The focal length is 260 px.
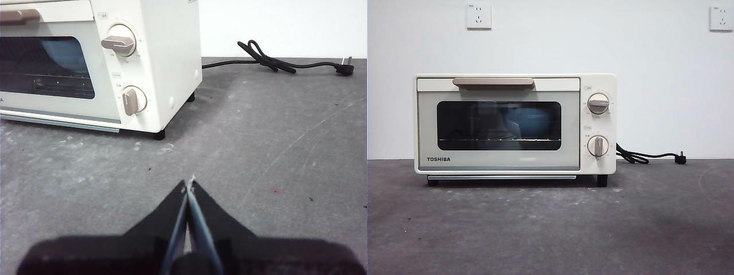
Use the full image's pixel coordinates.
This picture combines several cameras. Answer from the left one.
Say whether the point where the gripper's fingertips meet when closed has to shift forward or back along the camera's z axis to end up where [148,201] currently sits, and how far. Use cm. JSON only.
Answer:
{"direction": "forward", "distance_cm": 15.9}

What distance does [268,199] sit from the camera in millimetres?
283

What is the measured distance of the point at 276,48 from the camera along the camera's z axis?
707 millimetres

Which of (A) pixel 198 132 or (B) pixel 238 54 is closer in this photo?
(A) pixel 198 132

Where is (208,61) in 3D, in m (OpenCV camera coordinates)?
(0.057, -0.210, 0.727)

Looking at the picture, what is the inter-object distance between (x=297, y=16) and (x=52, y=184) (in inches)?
25.80

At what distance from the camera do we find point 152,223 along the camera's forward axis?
0.086 m

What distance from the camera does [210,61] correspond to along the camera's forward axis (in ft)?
2.398

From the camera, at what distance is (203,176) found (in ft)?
1.058

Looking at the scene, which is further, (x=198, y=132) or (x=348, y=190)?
(x=198, y=132)

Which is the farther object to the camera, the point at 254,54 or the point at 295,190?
the point at 254,54

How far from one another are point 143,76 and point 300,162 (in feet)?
0.744

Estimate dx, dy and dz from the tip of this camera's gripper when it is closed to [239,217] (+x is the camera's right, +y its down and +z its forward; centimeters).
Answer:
(5.3, 5.7, 13.3)

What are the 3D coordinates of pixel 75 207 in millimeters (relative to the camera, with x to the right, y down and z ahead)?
(-128, 80, 294)

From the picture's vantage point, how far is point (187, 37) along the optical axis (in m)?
0.410

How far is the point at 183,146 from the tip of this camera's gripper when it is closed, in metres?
0.247

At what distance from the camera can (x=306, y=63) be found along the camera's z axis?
25.59 inches

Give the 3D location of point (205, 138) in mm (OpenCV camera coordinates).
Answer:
(27, 4, 394)

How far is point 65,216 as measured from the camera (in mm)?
284

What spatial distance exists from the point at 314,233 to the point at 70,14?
14.09 inches

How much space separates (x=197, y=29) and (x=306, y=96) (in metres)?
0.238

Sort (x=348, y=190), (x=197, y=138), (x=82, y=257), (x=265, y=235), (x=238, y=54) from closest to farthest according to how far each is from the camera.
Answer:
1. (x=82, y=257)
2. (x=265, y=235)
3. (x=348, y=190)
4. (x=197, y=138)
5. (x=238, y=54)

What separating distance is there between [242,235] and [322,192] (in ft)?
0.807

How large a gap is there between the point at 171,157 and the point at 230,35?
50.2cm

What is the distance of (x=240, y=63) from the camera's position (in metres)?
0.686

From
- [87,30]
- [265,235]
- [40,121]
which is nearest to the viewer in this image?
[265,235]

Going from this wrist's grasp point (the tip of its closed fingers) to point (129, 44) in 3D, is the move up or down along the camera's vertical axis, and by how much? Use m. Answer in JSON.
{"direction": "up", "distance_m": 0.130}
